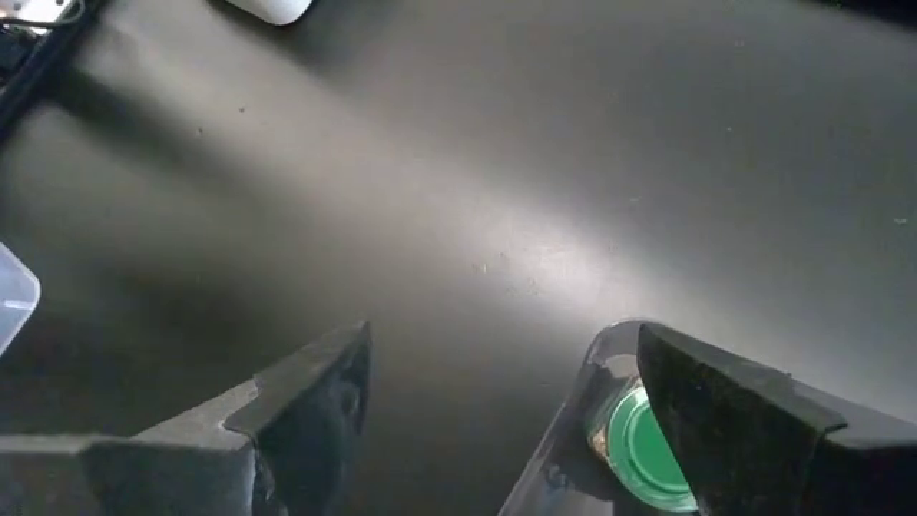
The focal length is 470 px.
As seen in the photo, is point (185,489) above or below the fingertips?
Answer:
below
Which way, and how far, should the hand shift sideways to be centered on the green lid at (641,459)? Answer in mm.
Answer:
53 mm to the right
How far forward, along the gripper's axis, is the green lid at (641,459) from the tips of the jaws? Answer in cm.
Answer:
4 cm
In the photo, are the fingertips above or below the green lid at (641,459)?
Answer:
above
